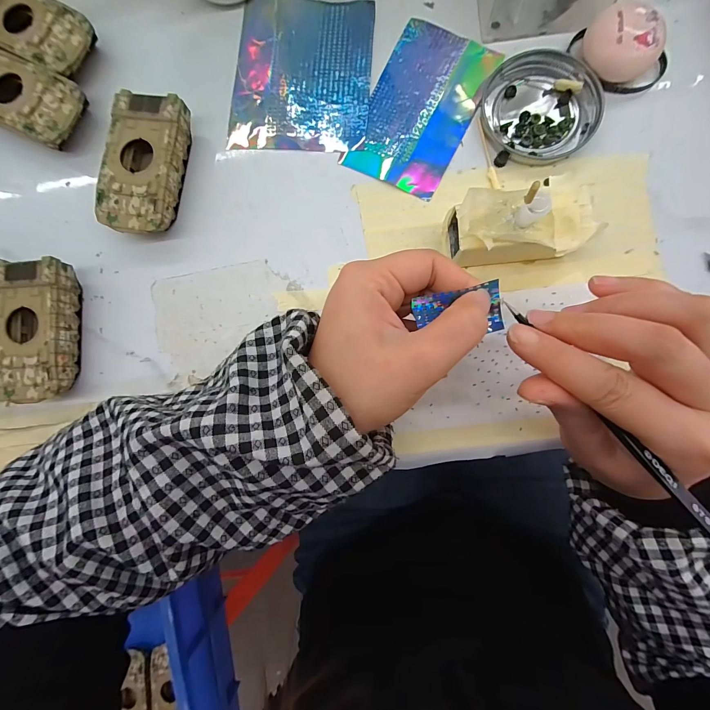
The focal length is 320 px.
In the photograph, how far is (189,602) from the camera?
1.333 ft

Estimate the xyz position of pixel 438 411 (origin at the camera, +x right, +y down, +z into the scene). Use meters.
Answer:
(0.057, 0.038, 0.215)

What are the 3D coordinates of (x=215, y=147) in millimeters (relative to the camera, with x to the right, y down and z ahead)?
(-107, -158, 242)

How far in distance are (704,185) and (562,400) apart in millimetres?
218

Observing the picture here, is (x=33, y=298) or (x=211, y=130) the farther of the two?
(x=211, y=130)

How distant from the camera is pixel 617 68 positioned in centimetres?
21.3

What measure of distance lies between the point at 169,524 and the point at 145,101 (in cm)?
27.3

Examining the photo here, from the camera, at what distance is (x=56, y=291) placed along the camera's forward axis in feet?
0.715

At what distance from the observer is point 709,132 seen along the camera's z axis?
222mm

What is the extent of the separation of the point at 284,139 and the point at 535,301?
0.217 meters

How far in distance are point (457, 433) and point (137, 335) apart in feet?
0.793

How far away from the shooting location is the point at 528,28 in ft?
0.762

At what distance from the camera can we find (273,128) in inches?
9.46

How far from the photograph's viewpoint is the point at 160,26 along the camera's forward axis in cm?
25.1

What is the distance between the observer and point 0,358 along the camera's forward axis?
21.6 centimetres

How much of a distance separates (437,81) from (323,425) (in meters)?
0.262

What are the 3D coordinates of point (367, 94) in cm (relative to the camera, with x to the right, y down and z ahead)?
(0.9, -19.5, 23.8)

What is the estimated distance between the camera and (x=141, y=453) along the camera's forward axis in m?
0.144

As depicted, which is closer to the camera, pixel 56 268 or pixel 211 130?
pixel 56 268

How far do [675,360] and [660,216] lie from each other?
16.4 cm
